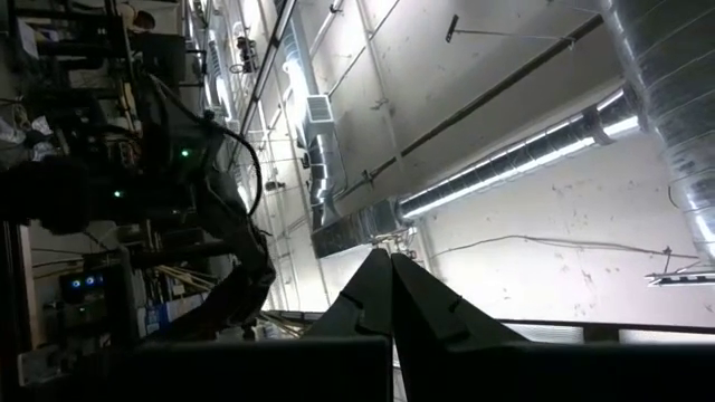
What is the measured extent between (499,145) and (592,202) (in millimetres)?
679

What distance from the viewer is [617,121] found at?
1496mm

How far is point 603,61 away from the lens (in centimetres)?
180.9

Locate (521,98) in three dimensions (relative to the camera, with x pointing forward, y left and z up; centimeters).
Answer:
(221.2, -98.6, 64.7)

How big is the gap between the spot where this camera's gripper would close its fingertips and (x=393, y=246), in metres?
3.152

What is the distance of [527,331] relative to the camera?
1.447 m

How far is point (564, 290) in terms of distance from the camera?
2.086 metres

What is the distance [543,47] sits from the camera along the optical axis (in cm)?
205.4

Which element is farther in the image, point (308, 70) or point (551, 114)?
point (308, 70)

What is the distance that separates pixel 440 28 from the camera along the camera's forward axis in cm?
268.7

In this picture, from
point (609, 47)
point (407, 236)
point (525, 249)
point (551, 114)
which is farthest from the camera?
point (407, 236)

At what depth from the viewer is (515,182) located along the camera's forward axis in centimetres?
229.7

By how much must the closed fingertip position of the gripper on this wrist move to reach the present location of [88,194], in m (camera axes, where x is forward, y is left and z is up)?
(0.240, 0.275, 0.028)

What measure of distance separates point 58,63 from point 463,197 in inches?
146.57

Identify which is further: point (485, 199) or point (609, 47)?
point (485, 199)

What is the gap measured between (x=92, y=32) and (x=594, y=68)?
4040 millimetres

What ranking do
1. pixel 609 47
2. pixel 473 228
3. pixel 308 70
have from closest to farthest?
pixel 609 47, pixel 473 228, pixel 308 70

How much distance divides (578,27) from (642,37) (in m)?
0.695

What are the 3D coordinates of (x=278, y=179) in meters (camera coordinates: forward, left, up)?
(4.991, 1.128, 0.342)

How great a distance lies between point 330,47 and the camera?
13.129 feet

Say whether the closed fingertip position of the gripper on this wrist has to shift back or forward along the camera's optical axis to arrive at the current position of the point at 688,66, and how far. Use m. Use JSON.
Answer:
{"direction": "forward", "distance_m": 1.083}

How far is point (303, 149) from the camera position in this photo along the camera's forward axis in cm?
423.6

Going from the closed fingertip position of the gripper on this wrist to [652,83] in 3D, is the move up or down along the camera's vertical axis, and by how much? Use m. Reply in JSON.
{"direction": "up", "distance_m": 0.454}

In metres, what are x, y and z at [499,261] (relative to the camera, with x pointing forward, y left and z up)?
(2.454, -0.946, -0.393)

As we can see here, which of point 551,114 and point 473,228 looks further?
point 473,228

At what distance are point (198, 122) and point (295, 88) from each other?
3869mm

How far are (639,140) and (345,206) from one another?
2.866 m
